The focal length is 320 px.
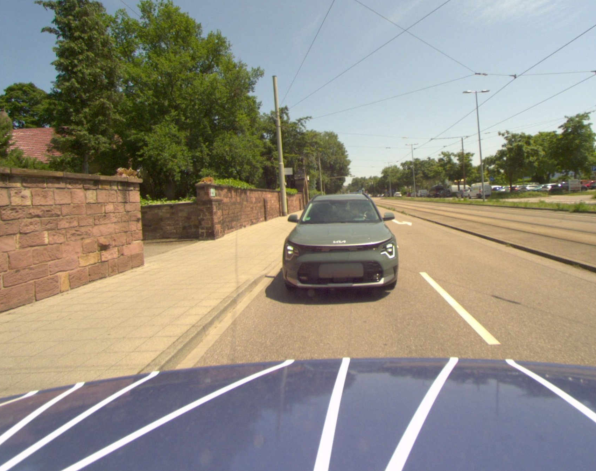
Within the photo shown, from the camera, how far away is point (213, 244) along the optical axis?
1232cm

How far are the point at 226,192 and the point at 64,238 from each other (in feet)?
26.3

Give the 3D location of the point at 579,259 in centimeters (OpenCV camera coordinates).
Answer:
(616, 56, 619)

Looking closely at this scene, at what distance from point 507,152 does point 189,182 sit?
41.4 m

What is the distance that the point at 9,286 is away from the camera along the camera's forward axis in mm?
5154

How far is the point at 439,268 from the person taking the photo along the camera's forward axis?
6.79 m

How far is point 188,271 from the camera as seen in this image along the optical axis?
7.88m

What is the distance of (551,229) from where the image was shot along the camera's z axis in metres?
10.5

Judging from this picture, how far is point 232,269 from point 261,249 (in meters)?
2.76

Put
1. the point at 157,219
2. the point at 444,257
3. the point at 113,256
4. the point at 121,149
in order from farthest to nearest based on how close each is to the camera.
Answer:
the point at 121,149
the point at 157,219
the point at 444,257
the point at 113,256

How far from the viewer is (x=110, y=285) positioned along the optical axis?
690 cm

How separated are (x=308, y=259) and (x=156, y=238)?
33.1 ft

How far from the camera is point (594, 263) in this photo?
5.80 m

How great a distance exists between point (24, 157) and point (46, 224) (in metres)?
21.0

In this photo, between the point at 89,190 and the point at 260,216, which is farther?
the point at 260,216

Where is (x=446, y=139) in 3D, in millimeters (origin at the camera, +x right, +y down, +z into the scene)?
(11445, -7267, 22279)

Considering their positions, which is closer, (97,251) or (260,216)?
(97,251)

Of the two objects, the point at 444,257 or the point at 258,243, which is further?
the point at 258,243

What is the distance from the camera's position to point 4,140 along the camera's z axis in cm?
2194

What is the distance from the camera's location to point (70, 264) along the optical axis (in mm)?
6092

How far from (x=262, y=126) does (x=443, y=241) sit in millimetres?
32417

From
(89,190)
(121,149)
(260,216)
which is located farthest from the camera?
(121,149)

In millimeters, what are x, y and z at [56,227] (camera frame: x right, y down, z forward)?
(-3798, -171, 5829)
